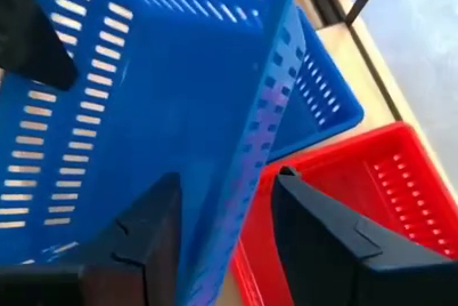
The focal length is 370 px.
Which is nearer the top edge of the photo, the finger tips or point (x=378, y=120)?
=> Point (x=378, y=120) is nearer the top of the photo than the finger tips.
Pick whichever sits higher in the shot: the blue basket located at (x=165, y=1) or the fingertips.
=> The blue basket located at (x=165, y=1) is higher in the shot.
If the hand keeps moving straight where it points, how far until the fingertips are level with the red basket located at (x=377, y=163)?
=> Roughly 7.0 inches ahead of the tips.
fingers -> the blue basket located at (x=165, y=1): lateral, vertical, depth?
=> 0.9 inches left, 1.9 inches up and 3.6 inches forward in the gripper frame.
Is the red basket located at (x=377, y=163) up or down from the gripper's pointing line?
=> To aim directly at the red basket located at (x=377, y=163), the end effector must shift, in its own frame, down.
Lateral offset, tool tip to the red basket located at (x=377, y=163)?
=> Probably 5.6 inches right.
